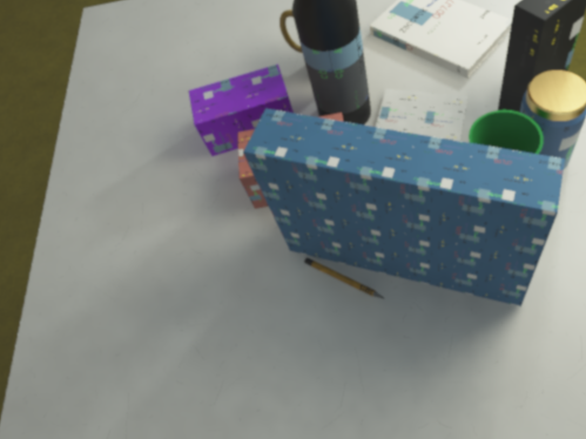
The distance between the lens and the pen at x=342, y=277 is 61.9 cm.
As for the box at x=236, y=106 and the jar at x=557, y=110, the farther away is the box.
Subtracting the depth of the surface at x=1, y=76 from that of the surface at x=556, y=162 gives -166.2 cm.
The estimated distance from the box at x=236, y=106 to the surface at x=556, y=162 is 42.6 cm.
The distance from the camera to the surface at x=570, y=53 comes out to 62.1 cm.
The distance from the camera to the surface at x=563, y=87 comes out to 55.2 cm.
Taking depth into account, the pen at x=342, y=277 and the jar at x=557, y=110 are 30.2 cm apart.
